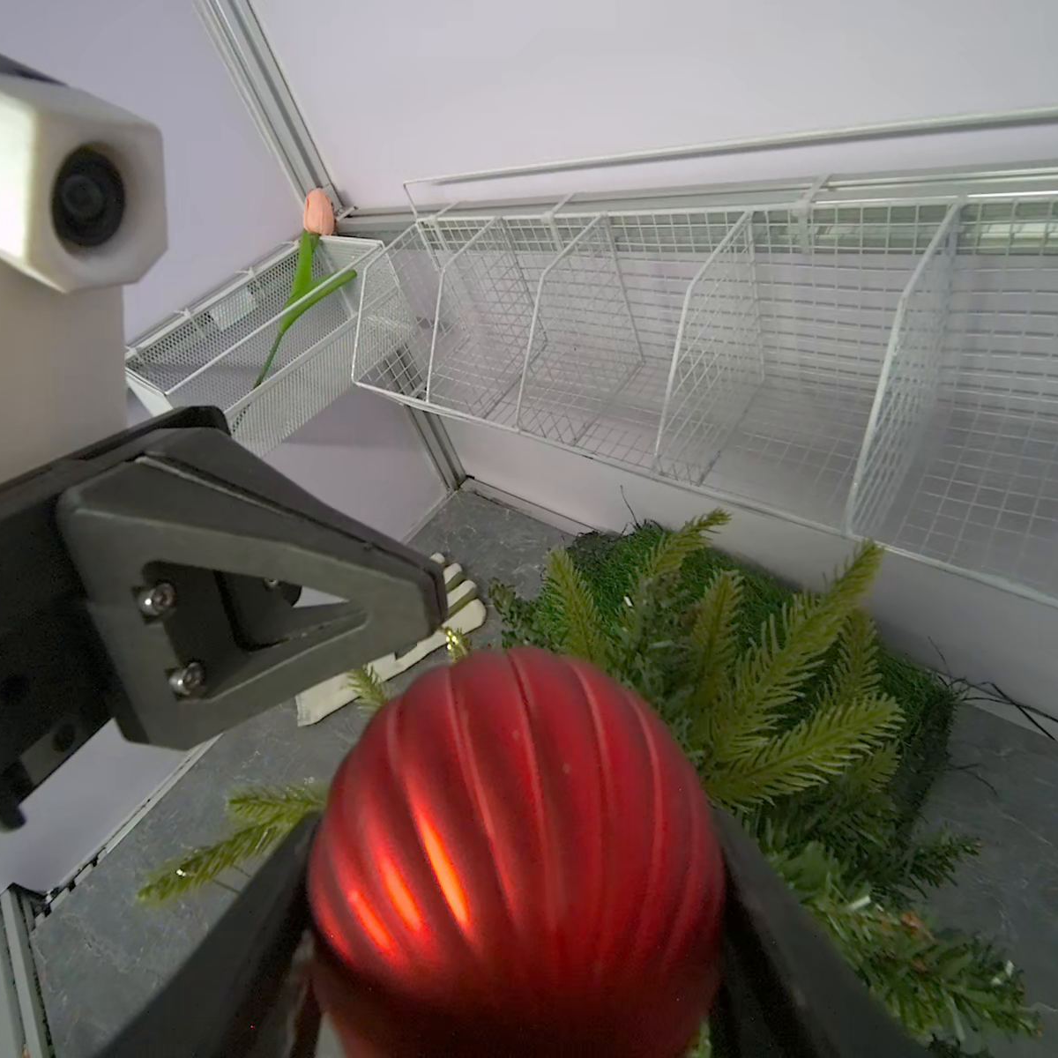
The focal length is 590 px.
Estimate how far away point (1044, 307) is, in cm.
30.5
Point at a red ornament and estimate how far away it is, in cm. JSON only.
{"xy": [516, 872], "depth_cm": 6.4}
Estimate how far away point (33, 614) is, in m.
0.125
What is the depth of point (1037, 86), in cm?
24.6
